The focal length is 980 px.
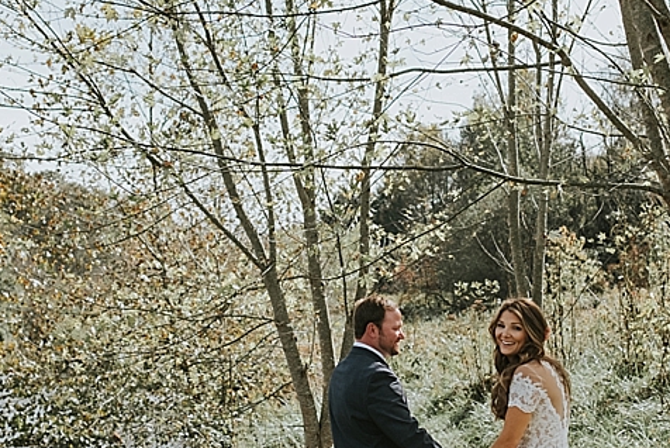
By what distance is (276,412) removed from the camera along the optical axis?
12.4 metres

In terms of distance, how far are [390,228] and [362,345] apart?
11.6m

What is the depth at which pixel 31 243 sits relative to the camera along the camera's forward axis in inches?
295

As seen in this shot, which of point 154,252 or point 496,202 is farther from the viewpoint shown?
point 496,202

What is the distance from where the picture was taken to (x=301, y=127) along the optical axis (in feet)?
23.5

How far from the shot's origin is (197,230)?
982 cm

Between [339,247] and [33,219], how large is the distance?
2666mm

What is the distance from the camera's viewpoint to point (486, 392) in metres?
10.8

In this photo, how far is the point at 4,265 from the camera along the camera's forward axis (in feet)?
34.5

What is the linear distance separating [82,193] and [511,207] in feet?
14.8

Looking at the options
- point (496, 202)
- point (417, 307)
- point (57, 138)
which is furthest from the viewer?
point (417, 307)

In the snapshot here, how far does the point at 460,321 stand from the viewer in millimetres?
13666

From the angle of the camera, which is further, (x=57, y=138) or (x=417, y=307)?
(x=417, y=307)

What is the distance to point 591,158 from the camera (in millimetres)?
14714

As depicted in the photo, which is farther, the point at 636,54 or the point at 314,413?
the point at 314,413

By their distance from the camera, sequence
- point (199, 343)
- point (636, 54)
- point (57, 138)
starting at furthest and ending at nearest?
point (199, 343), point (57, 138), point (636, 54)

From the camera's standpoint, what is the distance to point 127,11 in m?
6.61

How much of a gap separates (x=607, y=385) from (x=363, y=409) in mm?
5660

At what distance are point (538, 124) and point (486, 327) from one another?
305 centimetres

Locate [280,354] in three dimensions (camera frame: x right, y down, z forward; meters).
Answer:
(-0.65, 1.56, 11.56)

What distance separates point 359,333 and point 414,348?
28.3 feet

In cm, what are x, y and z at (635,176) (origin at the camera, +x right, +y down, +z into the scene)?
(207, -32, 676)

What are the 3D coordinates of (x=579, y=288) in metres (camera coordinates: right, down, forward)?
(2.88, 0.76, 11.44)
